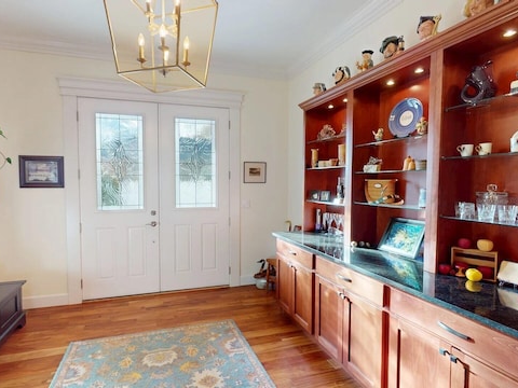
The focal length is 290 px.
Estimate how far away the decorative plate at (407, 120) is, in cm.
220.9
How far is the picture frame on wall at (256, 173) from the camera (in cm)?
395.1
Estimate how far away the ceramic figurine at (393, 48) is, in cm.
213.1
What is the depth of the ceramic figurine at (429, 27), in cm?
184.2
